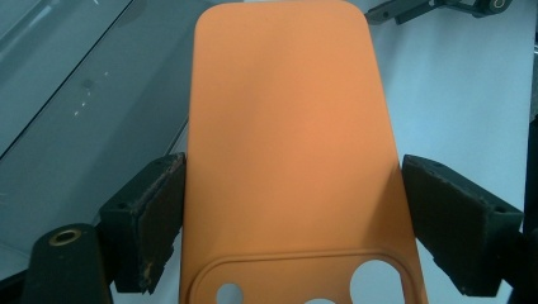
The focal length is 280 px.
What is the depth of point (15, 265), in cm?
15.8
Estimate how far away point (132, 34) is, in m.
0.220
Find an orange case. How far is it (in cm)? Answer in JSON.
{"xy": [297, 212], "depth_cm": 8.3}
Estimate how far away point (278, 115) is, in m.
0.091
